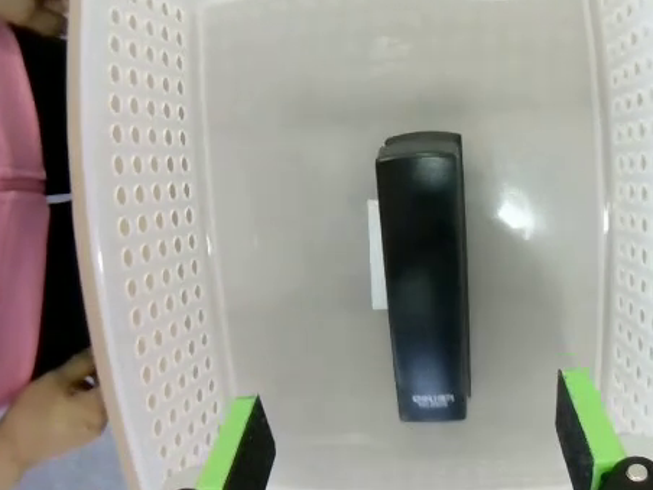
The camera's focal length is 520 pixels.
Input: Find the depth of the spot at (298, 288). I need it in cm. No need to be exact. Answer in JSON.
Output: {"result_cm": 24}
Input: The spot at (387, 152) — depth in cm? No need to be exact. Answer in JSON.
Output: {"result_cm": 17}
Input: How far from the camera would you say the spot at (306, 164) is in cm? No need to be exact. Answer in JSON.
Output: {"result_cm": 24}
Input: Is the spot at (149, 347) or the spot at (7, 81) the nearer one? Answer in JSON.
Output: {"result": "spot at (149, 347)"}
